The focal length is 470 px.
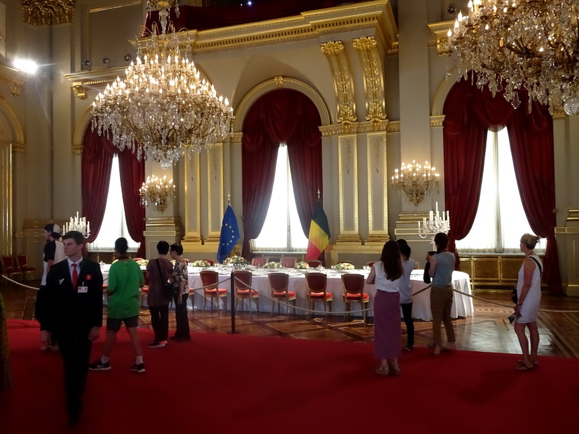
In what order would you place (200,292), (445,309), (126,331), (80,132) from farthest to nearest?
(80,132)
(200,292)
(126,331)
(445,309)

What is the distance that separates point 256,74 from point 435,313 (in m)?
7.45

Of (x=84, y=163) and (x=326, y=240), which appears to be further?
(x=84, y=163)

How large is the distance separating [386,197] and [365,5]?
3810 millimetres

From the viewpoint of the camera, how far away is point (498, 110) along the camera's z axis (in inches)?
378

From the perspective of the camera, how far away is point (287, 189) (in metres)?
11.4

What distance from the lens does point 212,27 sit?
9.94 meters

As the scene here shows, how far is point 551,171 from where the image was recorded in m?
9.50

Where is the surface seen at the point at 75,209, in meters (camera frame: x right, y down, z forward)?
(-5.90, -0.20, 12.77)

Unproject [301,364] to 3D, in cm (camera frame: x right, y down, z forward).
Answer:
(13, 155, 496)

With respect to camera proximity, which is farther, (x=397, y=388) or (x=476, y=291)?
(x=476, y=291)

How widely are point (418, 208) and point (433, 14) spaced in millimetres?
4117

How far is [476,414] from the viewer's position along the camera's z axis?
3.64 m

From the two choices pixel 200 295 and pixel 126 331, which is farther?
pixel 200 295

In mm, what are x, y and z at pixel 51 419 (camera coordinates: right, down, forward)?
(-1819, 1551, 3569)

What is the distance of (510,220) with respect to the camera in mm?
10061

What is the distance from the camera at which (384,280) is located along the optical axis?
4.52 meters

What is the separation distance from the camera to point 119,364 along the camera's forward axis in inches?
195

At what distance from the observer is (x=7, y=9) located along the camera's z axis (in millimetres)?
11995

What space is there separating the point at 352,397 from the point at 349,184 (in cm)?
663

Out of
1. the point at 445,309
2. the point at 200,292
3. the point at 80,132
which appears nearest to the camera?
the point at 445,309

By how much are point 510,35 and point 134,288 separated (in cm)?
455

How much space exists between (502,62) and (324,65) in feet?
17.7
